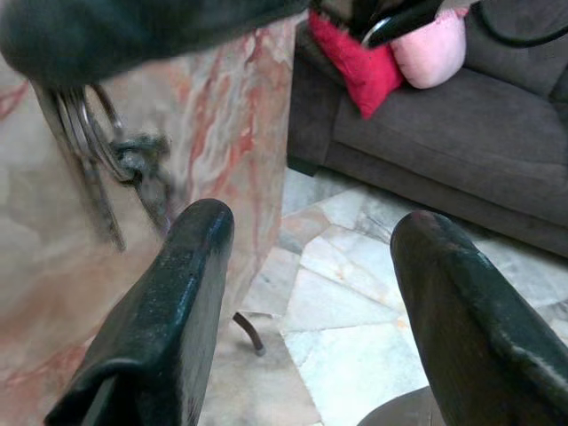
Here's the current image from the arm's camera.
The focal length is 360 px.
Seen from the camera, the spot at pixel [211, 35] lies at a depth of 3 in.
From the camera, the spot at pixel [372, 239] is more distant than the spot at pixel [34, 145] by 39 in.
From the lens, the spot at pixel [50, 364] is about 11 in away.
